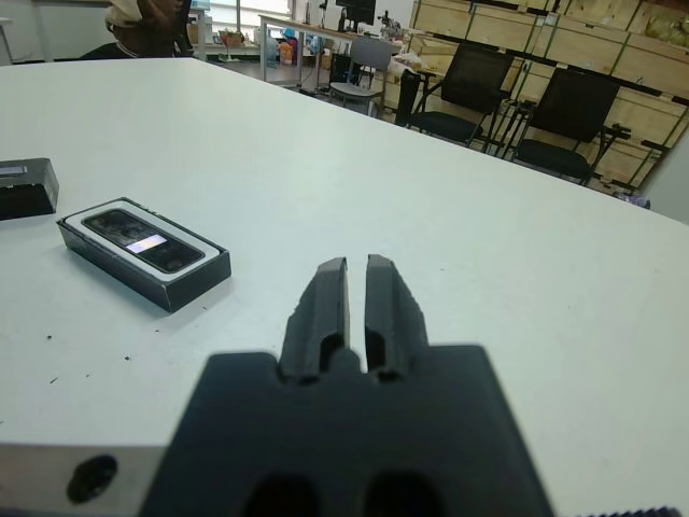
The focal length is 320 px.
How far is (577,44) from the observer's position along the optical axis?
7.199ft

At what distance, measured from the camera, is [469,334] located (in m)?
0.22

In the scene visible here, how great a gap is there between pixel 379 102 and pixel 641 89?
1.89m

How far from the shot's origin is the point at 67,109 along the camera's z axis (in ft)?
1.43

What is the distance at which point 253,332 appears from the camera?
19.1cm

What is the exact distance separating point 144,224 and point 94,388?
4.61 inches

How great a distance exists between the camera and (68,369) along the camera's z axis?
0.15m

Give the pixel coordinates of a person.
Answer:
[145, 16]

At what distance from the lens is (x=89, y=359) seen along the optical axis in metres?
0.16

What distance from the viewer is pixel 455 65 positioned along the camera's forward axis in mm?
2420

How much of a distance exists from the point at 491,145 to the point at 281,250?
9.137 feet

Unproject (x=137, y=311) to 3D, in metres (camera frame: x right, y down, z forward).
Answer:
(-0.129, 0.021, 0.188)

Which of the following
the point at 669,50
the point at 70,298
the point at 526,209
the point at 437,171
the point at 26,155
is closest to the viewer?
the point at 70,298

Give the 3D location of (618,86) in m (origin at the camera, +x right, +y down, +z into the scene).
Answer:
(1.690, -1.218, 2.002)

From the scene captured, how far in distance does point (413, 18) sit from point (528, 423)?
343.5cm

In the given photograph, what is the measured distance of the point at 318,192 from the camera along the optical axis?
358 mm

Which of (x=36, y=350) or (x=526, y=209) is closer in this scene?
(x=36, y=350)

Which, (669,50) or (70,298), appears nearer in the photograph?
(70,298)
